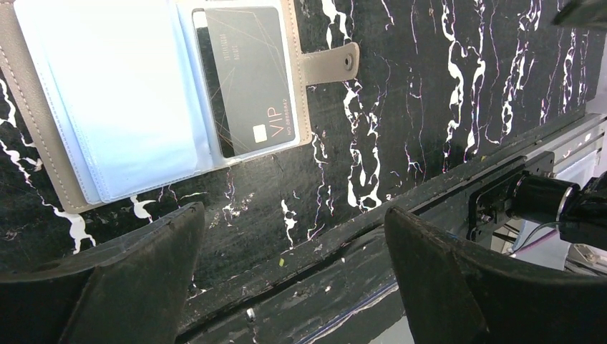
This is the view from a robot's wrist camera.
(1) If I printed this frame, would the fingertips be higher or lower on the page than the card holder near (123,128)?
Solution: Lower.
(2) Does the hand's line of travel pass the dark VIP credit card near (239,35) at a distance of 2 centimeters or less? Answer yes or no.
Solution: No.
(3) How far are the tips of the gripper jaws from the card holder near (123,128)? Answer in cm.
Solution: 9.6
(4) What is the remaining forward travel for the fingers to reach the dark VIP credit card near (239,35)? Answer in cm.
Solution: 10.0
